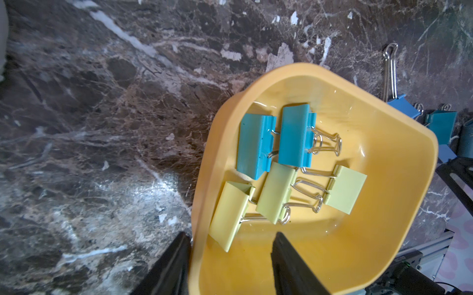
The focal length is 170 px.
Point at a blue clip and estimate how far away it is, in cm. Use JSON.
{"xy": [258, 125], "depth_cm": 13.6}
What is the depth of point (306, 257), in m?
0.18
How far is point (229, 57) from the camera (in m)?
0.13
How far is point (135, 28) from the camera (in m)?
0.11
